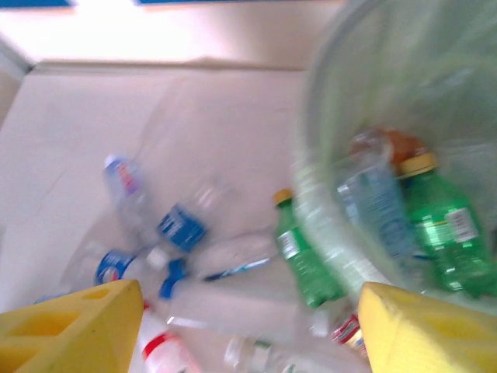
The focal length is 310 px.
Question: After a 340 mm push forward along its pointing axis, is the end effector still shy of the green bottle at column 318, row 287?
Answer: No

Question: What's the left/right, up/down, in/out move that gets the jaws onto the white bottle at column 165, row 353 (mm)?
Answer: About 109 mm left, 294 mm down and 181 mm forward.

Question: To center the gripper on the green bottle at column 318, row 287, go left or right?
Answer: My answer: right.

Question: How far should I advance the hand so its fingertips are level with the white-labelled bottle at column 125, row 180 (mm)?
Answer: The white-labelled bottle at column 125, row 180: 365 mm.

Question: Should you shift left or right to be lined up with the white-labelled bottle at column 125, row 180?
Answer: Left.

